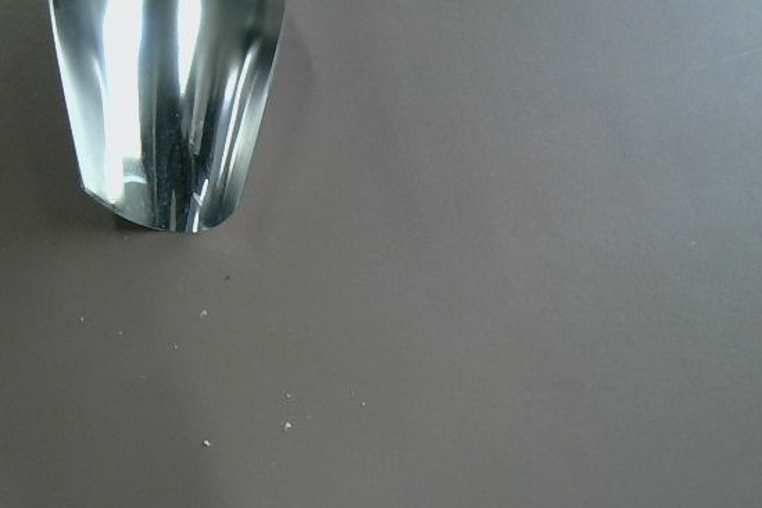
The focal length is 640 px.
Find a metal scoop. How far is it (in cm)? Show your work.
Pixel: (165, 64)
Edges: (68, 108), (263, 108)
Span in the image = 263 - 68 = 195 px
Physical span ≈ 8.0 cm
Distance from the camera = focal length · physical span / span in the image = 640 · 8.0 / 195 = 26.3 cm
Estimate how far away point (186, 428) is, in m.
0.308
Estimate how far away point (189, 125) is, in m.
0.279
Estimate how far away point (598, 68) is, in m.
0.316
